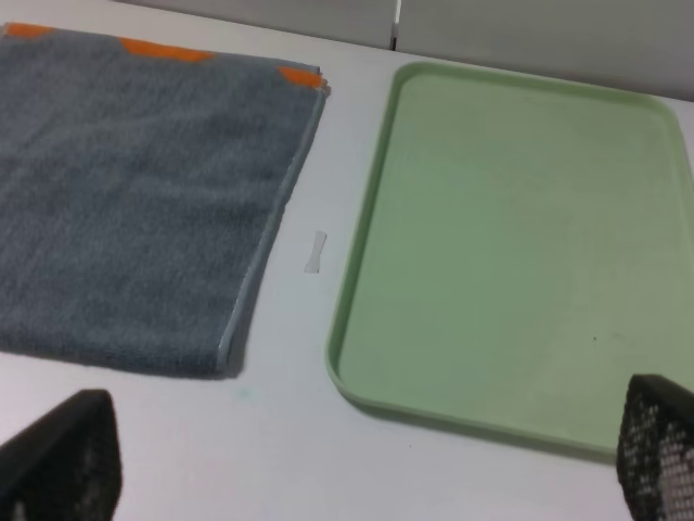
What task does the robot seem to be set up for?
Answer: Possibly folding or moving a cloth
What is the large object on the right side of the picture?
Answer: It is an empty green tray with a raised rim.
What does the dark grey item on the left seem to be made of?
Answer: Soft fabric, like towelling
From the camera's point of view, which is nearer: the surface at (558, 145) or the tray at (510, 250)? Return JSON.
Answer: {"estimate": "tray at (510, 250)"}
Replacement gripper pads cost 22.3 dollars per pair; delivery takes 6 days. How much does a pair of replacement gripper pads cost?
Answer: 22.3 dollars
